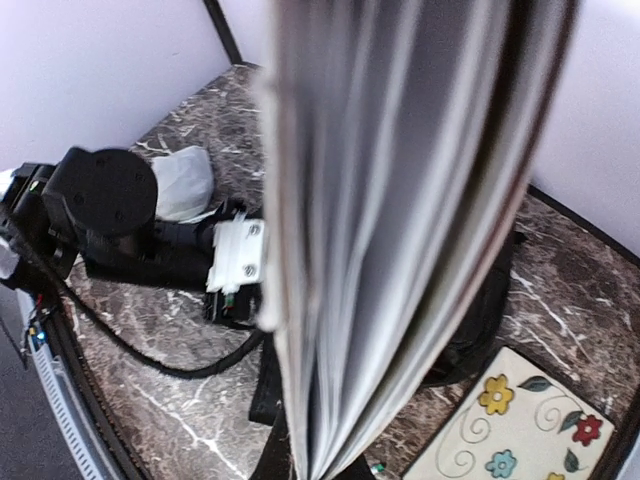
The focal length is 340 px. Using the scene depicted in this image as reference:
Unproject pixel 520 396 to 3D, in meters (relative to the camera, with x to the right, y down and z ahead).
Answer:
(0.252, 0.187, 0.329)

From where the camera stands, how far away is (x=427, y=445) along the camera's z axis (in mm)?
332

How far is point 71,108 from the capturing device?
2.103 ft

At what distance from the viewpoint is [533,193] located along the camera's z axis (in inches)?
18.52

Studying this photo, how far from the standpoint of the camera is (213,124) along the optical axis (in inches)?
28.53

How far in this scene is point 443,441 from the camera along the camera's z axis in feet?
1.07

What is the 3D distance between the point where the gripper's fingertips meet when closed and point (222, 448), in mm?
381

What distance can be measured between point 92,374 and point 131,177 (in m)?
0.48

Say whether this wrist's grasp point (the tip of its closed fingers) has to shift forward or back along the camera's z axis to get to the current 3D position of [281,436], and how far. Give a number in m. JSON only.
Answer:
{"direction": "back", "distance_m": 0.022}

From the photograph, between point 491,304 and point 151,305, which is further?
point 151,305

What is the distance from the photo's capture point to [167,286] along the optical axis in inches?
9.79

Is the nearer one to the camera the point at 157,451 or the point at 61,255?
the point at 61,255

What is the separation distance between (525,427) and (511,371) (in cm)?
7.4

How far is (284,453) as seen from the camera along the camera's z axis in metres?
0.07

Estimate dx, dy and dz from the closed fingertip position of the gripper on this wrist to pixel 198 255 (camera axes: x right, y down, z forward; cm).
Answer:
(-8.5, -4.1, 15.6)

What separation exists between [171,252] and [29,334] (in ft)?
2.01

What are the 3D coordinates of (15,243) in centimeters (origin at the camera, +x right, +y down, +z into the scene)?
(-22.8, 0.2, 19.6)

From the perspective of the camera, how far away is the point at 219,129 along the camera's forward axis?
70.9 cm

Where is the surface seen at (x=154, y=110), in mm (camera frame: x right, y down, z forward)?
(-425, -353, 821)

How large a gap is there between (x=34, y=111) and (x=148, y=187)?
72.0cm

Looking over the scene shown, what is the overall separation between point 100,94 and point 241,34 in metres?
0.40

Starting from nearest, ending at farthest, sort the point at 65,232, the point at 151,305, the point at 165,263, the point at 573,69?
the point at 65,232
the point at 165,263
the point at 573,69
the point at 151,305

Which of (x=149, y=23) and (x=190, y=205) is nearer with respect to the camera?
(x=190, y=205)

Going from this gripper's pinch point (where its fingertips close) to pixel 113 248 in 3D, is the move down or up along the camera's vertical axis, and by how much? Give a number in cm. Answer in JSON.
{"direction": "up", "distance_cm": 4.7}

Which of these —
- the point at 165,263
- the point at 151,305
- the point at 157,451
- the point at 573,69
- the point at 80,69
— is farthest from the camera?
the point at 80,69

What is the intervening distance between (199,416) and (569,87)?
26.03 inches

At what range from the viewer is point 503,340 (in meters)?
0.38
